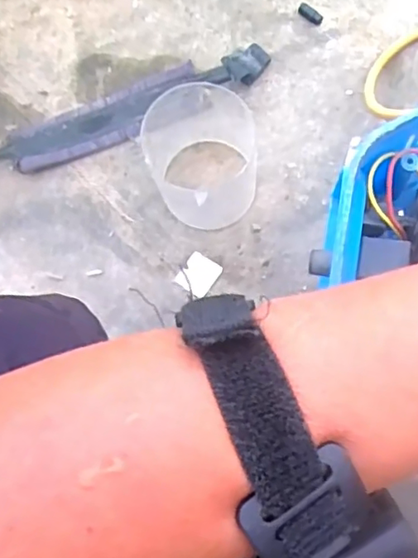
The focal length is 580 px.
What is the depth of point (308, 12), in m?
0.76
